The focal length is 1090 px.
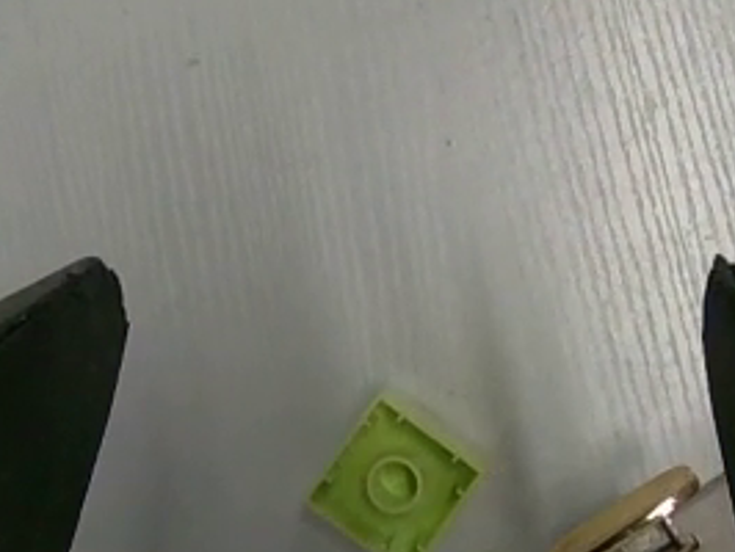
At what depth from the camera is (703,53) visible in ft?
0.90

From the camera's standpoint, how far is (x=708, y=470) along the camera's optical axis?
27.3 centimetres

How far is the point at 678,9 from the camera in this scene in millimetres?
276

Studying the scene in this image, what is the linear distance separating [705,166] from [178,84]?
5.58 inches

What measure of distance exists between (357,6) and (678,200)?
0.325 feet

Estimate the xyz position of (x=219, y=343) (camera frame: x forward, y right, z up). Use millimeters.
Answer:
(289, -38, -17)

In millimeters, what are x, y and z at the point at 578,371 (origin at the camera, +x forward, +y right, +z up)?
(278, 54, -24)

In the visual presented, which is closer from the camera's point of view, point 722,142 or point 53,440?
point 53,440

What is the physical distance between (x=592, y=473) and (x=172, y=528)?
108mm

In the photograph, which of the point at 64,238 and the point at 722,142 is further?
the point at 64,238

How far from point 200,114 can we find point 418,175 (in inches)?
2.40

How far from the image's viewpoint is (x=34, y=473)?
128mm

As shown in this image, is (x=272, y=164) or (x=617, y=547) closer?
(x=617, y=547)

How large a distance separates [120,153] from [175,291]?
0.04m

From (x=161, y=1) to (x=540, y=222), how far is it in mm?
118

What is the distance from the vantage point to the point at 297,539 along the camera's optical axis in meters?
0.28

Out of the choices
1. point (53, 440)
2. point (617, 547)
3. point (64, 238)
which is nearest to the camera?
point (53, 440)

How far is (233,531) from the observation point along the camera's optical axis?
0.29 metres

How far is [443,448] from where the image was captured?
0.867 feet

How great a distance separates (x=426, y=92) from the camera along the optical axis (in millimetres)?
284

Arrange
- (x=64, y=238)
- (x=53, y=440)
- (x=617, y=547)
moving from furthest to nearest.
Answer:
(x=64, y=238)
(x=617, y=547)
(x=53, y=440)

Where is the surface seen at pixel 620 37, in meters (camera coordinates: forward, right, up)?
(0.278, 0.067, 0.063)

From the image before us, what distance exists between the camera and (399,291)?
0.28m
